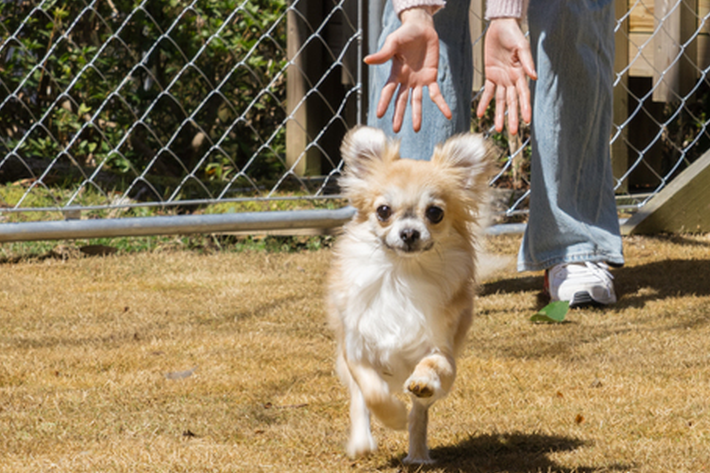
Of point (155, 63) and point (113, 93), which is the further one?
point (155, 63)

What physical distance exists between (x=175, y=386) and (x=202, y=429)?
747 millimetres

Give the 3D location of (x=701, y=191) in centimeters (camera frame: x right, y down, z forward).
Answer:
(141, -18, 985)

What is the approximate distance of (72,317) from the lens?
756 centimetres

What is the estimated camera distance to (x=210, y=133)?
13.6m

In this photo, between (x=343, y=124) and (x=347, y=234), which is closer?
(x=347, y=234)

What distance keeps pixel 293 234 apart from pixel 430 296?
207 inches

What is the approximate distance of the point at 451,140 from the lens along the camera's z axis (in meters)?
4.96

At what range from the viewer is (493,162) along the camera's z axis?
16.3ft

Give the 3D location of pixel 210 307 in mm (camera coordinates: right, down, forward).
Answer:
(-463, 228, 7806)

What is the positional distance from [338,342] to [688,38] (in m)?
5.82

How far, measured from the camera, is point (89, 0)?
12.9m

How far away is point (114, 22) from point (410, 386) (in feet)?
29.8

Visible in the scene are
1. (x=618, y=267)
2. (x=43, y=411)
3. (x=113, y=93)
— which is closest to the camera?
(x=43, y=411)

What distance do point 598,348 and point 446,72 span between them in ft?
2.93

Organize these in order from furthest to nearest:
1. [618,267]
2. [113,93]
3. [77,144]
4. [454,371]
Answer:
[77,144]
[113,93]
[618,267]
[454,371]

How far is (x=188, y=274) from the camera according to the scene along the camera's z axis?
8.75 m

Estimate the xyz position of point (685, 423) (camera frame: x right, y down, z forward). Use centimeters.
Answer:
(70, 40, 514)

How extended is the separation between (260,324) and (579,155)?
113 cm

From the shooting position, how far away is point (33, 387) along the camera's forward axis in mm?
5951

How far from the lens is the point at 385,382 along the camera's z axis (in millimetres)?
4655

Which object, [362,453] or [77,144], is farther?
[77,144]

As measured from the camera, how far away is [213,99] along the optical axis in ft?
44.6
